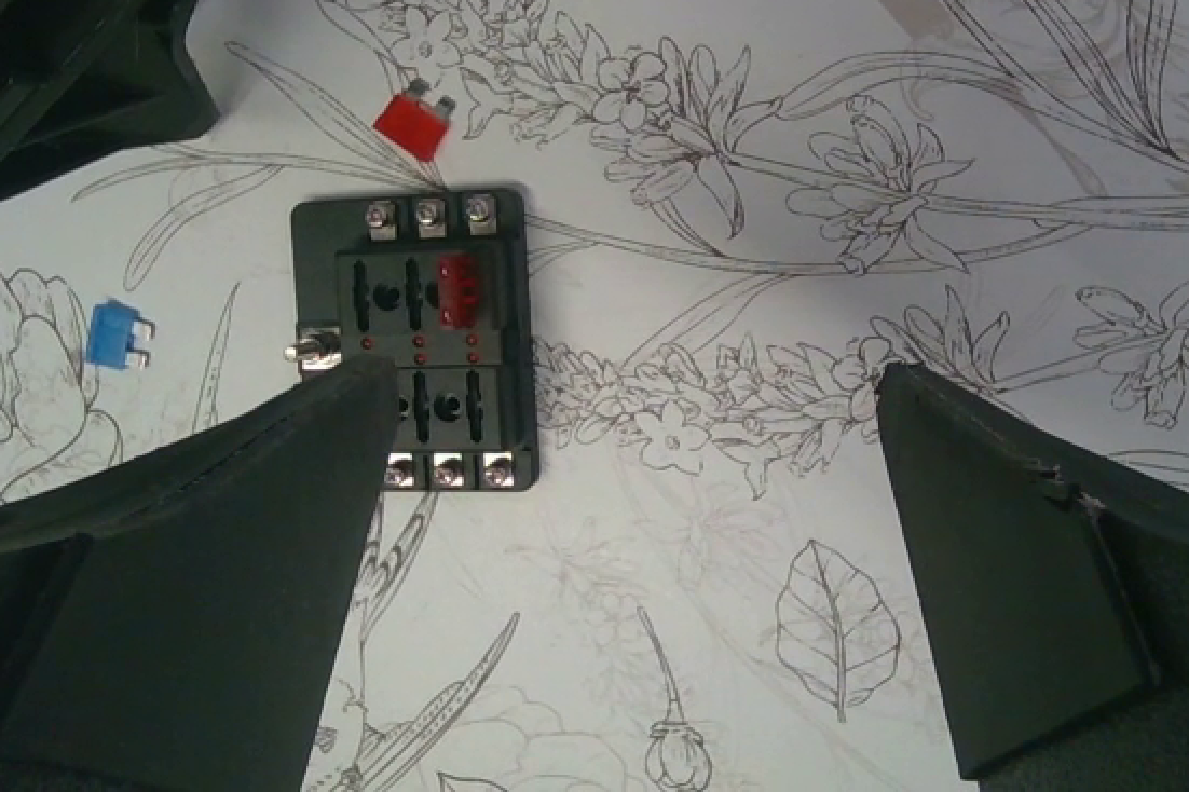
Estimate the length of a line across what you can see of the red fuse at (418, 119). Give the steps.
Actual span: about 1.9 cm
Edge pixels: (390, 99), (443, 136)
Span in the image = sqrt((443 - 390)^2 + (136 - 99)^2) = 65 px
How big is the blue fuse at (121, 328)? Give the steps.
Actual span: about 2.0 cm
Edge pixels: (114, 368), (125, 307)
Span in the image = sqrt((125 - 114)^2 + (368 - 307)^2) = 62 px
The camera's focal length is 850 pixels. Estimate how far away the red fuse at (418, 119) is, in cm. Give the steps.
Depth = focal length * actual span / span in the image = 850 * 1.9 / 65 = 24.8 cm
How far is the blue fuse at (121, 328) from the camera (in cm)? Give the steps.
Depth = focal length * actual span / span in the image = 850 * 2.0 / 62 = 27.4 cm
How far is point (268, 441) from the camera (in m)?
0.101
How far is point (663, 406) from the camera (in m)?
0.235
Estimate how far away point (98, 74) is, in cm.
19.6
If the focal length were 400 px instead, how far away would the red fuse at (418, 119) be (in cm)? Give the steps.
Depth = focal length * actual span / span in the image = 400 * 1.9 / 65 = 11.7 cm
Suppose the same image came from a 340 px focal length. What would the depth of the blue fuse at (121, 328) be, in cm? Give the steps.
Depth = focal length * actual span / span in the image = 340 * 2.0 / 62 = 11.0 cm
